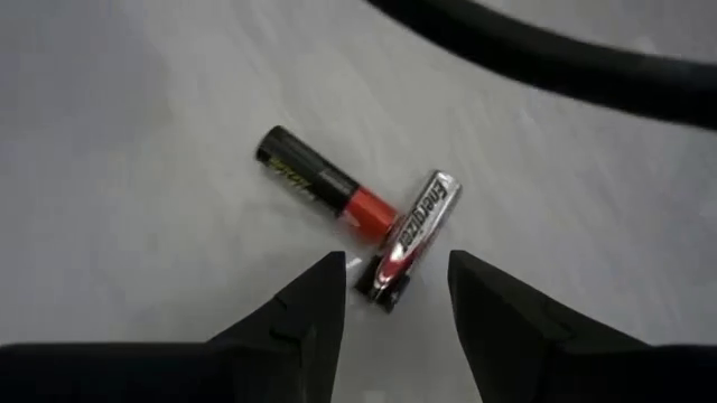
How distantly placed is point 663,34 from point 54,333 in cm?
29.3

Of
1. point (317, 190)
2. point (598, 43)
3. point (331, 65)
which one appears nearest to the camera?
point (317, 190)

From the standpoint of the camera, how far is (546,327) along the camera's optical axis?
6.2 cm

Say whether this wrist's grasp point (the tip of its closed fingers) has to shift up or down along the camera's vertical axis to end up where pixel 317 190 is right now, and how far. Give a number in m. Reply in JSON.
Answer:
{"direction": "up", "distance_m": 0.024}

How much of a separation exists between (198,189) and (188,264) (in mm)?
26

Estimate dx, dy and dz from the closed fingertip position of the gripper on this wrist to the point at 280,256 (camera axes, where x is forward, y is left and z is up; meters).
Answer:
(0.017, 0.038, 0.001)

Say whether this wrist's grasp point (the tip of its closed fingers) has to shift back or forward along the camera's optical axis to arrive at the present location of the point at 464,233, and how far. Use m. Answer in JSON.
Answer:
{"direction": "forward", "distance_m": 0.032}

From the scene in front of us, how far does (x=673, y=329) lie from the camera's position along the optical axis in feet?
0.488

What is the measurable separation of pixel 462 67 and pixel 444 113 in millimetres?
25

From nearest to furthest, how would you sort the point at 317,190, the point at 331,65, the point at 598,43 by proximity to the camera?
the point at 317,190 < the point at 331,65 < the point at 598,43

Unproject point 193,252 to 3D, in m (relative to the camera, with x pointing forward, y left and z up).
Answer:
(0.121, 0.056, -0.016)

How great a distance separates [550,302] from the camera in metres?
0.072

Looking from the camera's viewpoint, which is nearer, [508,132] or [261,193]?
[261,193]

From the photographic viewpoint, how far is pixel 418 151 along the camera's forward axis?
145 mm

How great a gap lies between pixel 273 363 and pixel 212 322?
0.081m

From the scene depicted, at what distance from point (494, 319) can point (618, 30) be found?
0.609 ft

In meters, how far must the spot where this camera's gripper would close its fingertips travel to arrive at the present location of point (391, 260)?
0.014

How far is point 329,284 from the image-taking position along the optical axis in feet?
0.269

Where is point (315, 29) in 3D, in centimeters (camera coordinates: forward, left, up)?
(14.9, 1.9, 7.2)

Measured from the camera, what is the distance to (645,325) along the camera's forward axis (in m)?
0.147

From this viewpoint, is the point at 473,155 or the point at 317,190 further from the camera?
the point at 473,155

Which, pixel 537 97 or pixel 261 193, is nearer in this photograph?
pixel 261 193

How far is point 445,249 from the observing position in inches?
5.44

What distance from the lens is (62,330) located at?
11.0 cm

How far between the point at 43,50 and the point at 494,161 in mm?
173

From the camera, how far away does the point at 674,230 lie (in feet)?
0.526

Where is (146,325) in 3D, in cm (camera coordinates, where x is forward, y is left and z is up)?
(11.4, 6.8, -3.8)
